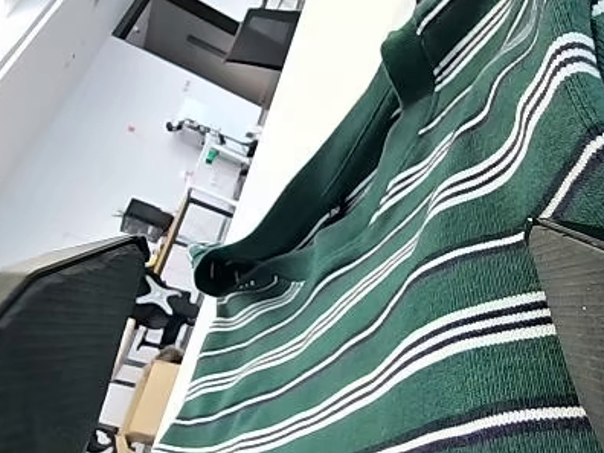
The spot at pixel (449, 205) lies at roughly 145 mm from the camera.
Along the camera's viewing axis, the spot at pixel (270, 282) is 308 mm out.
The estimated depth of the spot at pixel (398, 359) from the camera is 146 mm.
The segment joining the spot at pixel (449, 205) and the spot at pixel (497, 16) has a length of 95 mm.
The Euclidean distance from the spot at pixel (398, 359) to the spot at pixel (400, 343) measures 5 mm.
